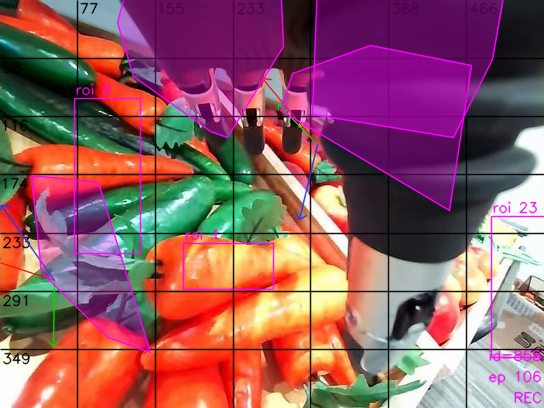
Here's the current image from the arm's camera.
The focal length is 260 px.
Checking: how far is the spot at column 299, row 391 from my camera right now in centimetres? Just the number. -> 20.9
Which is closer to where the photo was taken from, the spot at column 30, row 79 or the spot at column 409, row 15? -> spot at column 409, row 15
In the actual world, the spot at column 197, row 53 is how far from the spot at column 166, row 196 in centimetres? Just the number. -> 17.7
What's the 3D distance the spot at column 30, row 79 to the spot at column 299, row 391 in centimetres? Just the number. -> 39.9
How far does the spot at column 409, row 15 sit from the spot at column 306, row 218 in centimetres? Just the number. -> 29.8
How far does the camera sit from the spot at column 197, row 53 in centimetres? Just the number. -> 7.8
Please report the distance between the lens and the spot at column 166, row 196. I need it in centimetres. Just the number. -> 23.3
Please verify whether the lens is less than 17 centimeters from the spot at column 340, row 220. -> No.
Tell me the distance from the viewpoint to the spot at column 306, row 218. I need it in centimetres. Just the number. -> 33.5
